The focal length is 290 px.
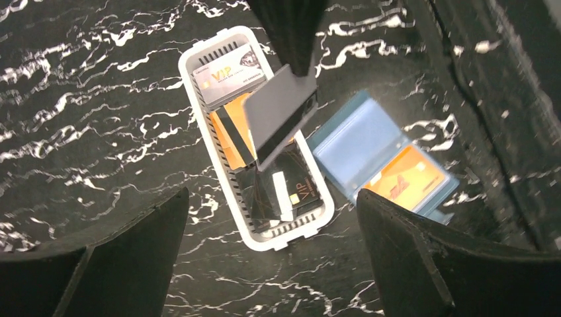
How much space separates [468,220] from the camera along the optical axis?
31.9 cm

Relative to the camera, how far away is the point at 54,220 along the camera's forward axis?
401 millimetres

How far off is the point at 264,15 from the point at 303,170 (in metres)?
0.208

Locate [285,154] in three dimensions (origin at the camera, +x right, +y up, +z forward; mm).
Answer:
(12, 9, 351)

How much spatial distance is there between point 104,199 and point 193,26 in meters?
0.283

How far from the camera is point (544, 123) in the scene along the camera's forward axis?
0.326 metres

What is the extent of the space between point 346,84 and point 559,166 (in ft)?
0.833

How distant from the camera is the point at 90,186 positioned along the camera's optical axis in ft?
1.320

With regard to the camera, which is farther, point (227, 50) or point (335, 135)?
point (227, 50)

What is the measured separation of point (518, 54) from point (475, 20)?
0.066m

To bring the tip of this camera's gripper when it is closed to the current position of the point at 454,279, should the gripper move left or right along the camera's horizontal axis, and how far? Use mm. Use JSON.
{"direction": "right", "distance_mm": 46}

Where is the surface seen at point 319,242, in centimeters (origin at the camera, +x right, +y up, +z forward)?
(5.3, -9.7, 33.9)

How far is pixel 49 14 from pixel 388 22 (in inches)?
21.51

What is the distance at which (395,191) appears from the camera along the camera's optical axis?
0.326m

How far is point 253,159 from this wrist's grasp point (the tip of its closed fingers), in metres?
0.203

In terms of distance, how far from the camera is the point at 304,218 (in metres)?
0.328

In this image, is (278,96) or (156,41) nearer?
(278,96)

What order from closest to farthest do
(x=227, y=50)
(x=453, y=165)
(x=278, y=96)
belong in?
(x=278, y=96)
(x=453, y=165)
(x=227, y=50)

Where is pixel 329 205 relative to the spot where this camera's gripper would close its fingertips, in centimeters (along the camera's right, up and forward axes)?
(6.1, -3.0, 15.7)

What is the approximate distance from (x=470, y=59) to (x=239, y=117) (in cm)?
30.1

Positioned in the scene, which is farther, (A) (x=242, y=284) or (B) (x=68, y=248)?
(A) (x=242, y=284)

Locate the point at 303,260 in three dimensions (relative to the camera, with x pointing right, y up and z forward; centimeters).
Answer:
(3.4, -11.8, 33.8)

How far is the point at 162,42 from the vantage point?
431mm

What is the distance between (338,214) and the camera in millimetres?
342

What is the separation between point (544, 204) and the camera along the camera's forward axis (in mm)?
312

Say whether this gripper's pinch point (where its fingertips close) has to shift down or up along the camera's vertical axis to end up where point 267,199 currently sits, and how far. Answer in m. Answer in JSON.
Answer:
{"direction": "down", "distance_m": 0.028}

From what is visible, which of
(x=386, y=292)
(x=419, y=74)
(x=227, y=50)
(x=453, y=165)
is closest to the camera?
(x=386, y=292)
